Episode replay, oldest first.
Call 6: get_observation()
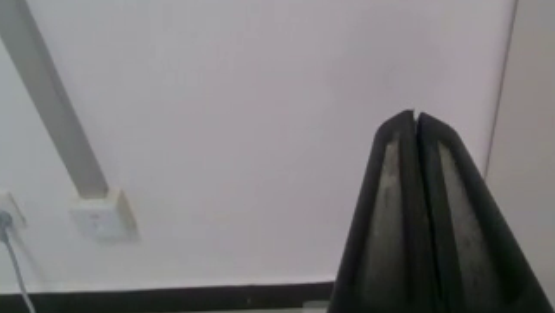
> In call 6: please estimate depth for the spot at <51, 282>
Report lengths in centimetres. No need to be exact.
103 cm
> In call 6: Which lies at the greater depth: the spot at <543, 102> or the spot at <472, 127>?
the spot at <472, 127>
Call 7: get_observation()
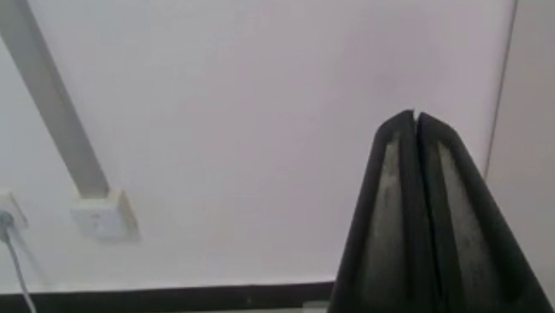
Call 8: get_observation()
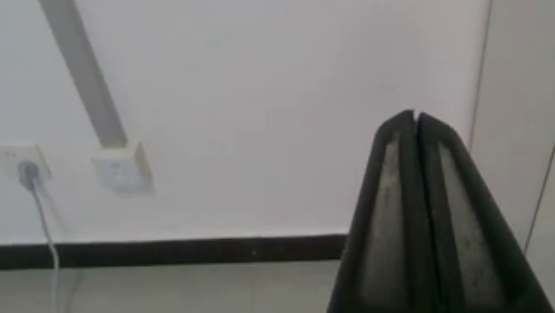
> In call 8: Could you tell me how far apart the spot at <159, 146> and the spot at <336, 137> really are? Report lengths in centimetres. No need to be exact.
28 cm
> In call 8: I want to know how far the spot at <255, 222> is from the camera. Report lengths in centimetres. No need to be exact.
104 cm
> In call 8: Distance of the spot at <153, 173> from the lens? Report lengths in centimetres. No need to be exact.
98 cm
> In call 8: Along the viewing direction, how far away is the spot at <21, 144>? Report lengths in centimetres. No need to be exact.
96 cm
